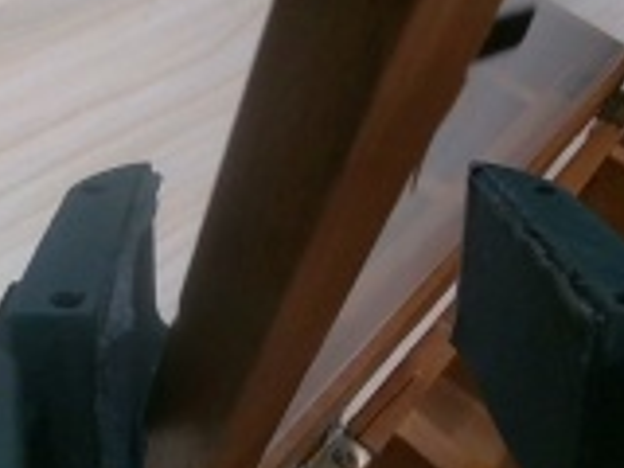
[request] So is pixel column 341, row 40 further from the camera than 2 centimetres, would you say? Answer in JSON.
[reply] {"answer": true}
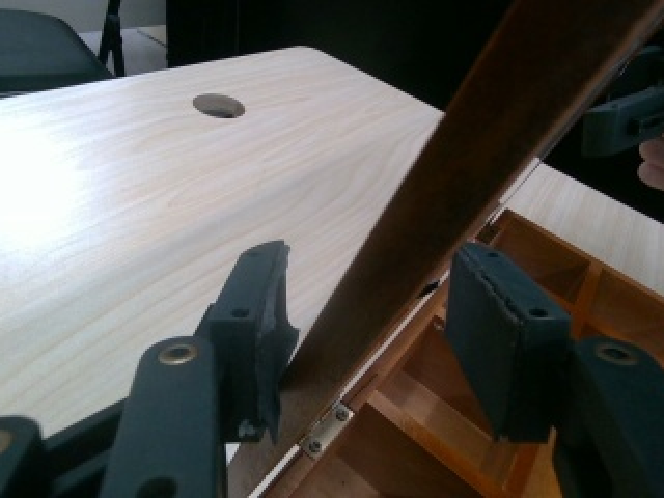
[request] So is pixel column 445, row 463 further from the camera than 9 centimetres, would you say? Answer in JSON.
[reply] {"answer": true}
